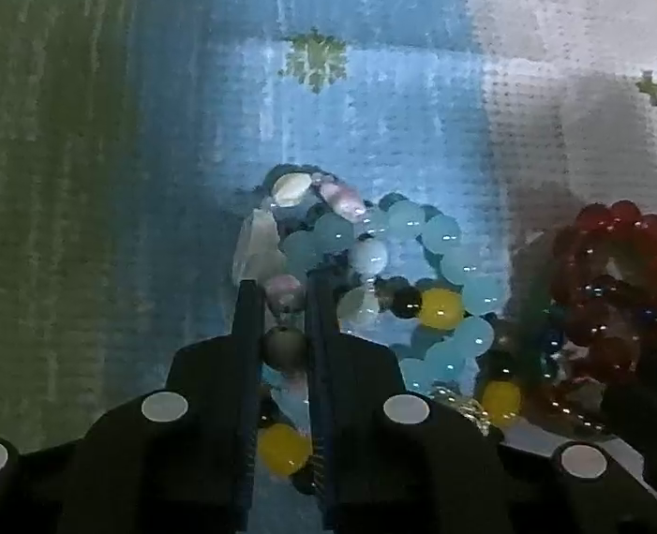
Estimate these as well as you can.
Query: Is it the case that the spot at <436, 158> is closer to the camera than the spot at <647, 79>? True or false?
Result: true
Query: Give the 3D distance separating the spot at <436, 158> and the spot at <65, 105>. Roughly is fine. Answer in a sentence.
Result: The direct distance between the spot at <436, 158> and the spot at <65, 105> works out to 113 millimetres.
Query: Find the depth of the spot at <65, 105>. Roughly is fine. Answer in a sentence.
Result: The distance from the camera to the spot at <65, 105> is 148 millimetres.
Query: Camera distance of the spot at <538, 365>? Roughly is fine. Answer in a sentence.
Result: The z-distance from the camera to the spot at <538, 365> is 165 millimetres.
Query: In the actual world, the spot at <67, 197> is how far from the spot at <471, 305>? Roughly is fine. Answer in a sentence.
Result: The direct distance between the spot at <67, 197> and the spot at <471, 305> works out to 118 millimetres.
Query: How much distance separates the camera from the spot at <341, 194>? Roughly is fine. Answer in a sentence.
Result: Measured from the camera, the spot at <341, 194> is 160 millimetres away.
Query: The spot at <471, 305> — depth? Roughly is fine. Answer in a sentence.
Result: In this image, the depth of the spot at <471, 305> is roughly 166 millimetres.
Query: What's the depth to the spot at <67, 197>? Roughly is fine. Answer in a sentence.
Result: In camera coordinates, the spot at <67, 197> has a depth of 145 millimetres.
